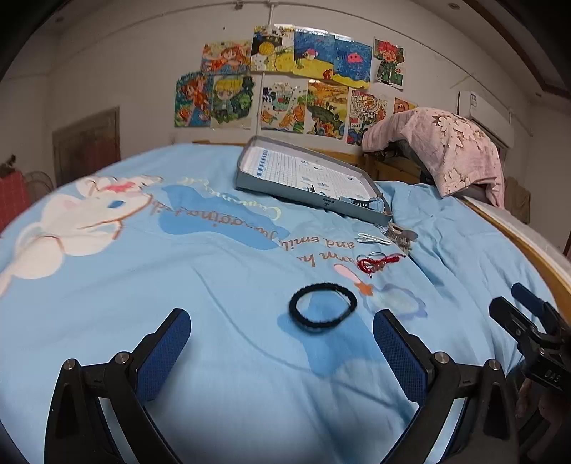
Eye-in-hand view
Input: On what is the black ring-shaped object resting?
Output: The black ring-shaped object is resting on a light blue patterned cloth.
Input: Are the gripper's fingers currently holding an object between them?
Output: No, they are not.
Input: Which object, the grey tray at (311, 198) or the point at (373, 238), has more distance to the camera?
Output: the grey tray
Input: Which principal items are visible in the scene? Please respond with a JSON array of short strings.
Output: ["black ring-shaped band", "grey tray with a white interior", "light blue patterned cloth", "small red object", "pink patterned cloth", "colourful pictures", "black gripper fingers"]
